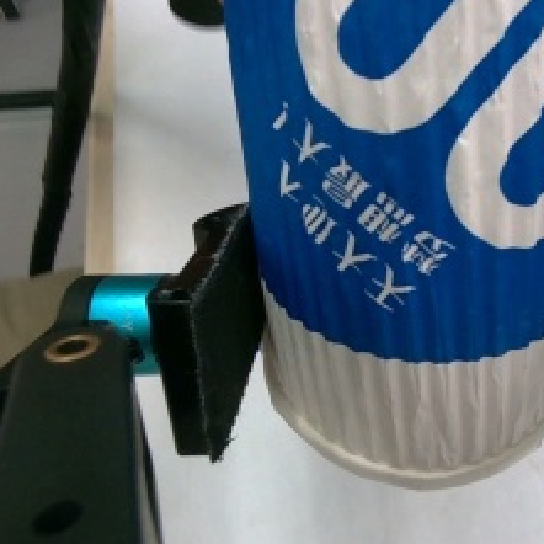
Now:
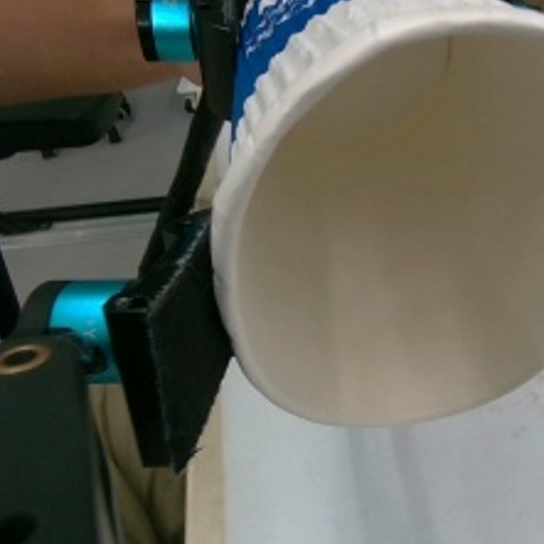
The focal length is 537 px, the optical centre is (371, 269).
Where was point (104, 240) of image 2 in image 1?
[9, 137]
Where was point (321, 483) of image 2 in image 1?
[233, 471]
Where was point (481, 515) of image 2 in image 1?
[408, 502]
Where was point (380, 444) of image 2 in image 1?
hidden
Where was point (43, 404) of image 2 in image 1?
on the gripper
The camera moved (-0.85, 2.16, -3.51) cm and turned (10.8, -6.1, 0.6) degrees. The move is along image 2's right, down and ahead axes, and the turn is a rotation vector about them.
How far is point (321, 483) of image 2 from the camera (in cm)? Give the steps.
Same point in image 1: (233, 471)
Lens distortion: small
Corrected for the turn = (233, 471) rotated by (-10.8, 6.1, -0.6) degrees = (285, 592)
Parallax in y = 592 - 483 = 109 px
Pixels from centre = 592 - 269 = 323 px
Depth = (focal length * move down - pixels from centre * move ahead) / parallax = (537 * 2.16 - 323 * (-3.51)) / 109 = (1159.92 - (-1133.73)) / 109 = 2293.65 / 109 = 21.0 cm
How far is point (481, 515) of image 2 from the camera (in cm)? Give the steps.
Same point in image 1: (408, 502)
Lens distortion: small
Corrected for the turn = (408, 502) rotated by (-10.8, 6.1, -0.6) degrees = (477, 639)
Parallax in y = 639 - 515 = 124 px
Pixels from centre = 639 - 269 = 370 px
Depth = (focal length * move down - pixels from centre * move ahead) / parallax = (537 * 2.16 - 370 * (-3.51)) / 124 = (1159.92 - (-1298.7)) / 124 = 2458.62 / 124 = 19.8 cm
